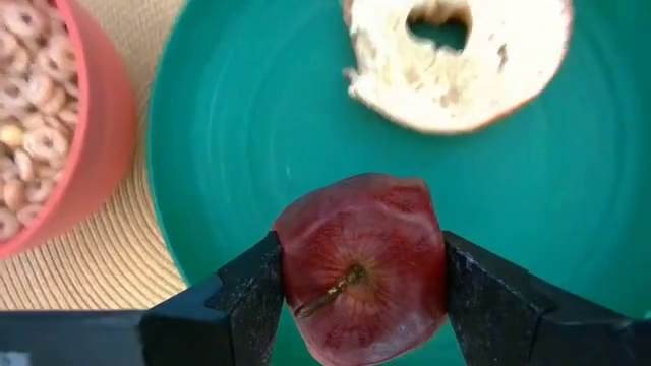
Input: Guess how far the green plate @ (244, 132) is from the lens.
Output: 194 mm.
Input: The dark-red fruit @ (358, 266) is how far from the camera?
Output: 91 mm.
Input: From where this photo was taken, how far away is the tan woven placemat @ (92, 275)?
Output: 212 mm.
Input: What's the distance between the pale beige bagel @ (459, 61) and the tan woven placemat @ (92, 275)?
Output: 256 mm.
